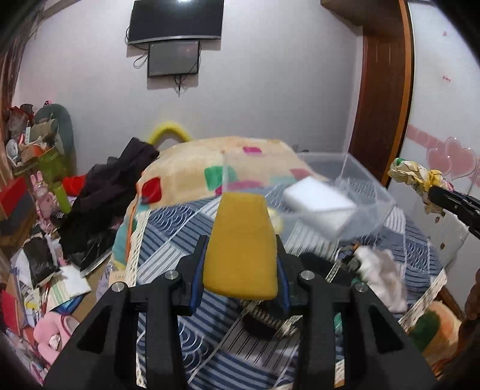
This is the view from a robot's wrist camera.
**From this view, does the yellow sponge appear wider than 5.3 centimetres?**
No.

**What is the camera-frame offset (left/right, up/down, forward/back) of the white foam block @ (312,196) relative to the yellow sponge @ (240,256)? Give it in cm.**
11.6 to the right; 2.8 up; 19.1 forward

